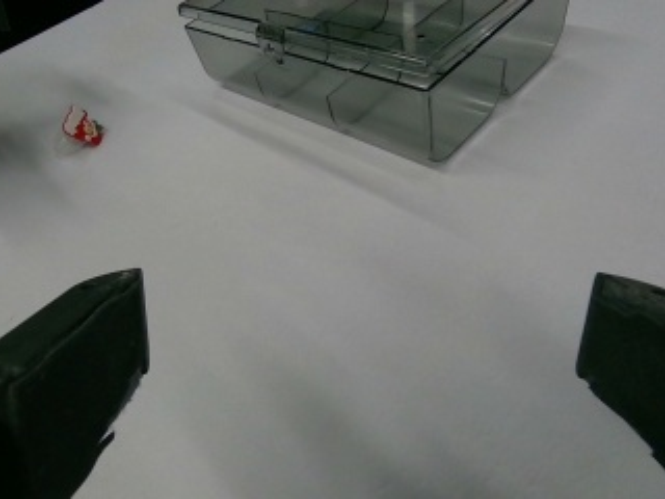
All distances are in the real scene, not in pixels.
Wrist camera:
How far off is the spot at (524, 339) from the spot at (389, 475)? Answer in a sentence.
It comes to 0.063 metres.
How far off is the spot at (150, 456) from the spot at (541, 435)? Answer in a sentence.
It comes to 0.127 metres.
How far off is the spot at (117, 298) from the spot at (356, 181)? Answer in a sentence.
It comes to 0.164 metres.
